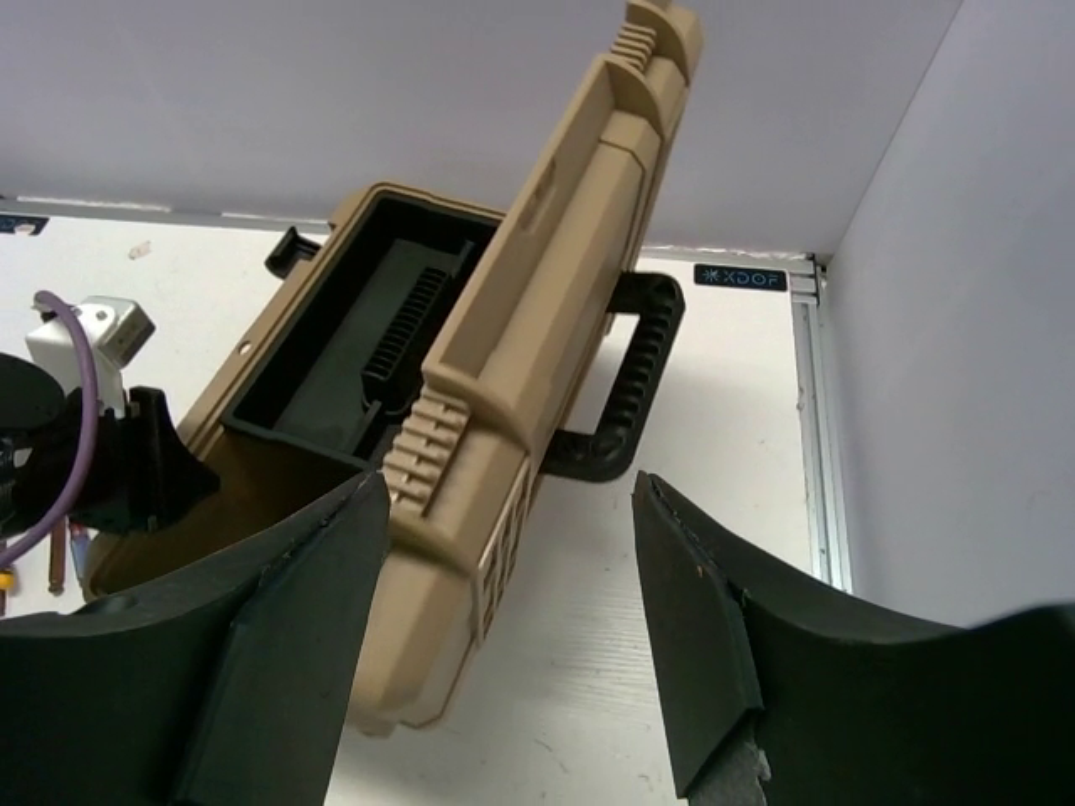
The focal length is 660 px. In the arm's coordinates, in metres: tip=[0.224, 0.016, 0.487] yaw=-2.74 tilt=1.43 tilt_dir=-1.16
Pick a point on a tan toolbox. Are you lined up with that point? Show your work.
Tan toolbox: at (281, 423)
Spot straight below the gripper: (553, 723)
Gap right in the picture ≈ -0.220 m
Gap up in the picture ≈ 0.209 m
Picture right, in the arm's axes = (cos(yaw), sin(yaw)) = (cos(-2.74), sin(-2.74)) = (-0.920, -0.391)
Picture up, in the arm's axes = (-sin(yaw), cos(yaw)) = (0.391, -0.920)
Move = gap right × picture right + gap up × picture up = -0.220 × (-0.920, -0.391) + 0.209 × (0.391, -0.920) = (0.284, -0.106) m
New position = tip + move = (0.224, 0.016) + (0.284, -0.106) = (0.508, -0.090) m
Length of the move = √(0.284² + (-0.106)²) = 0.303 m
Lined up (within 0.02 m)? 0.303 ≥ 0.02, so no
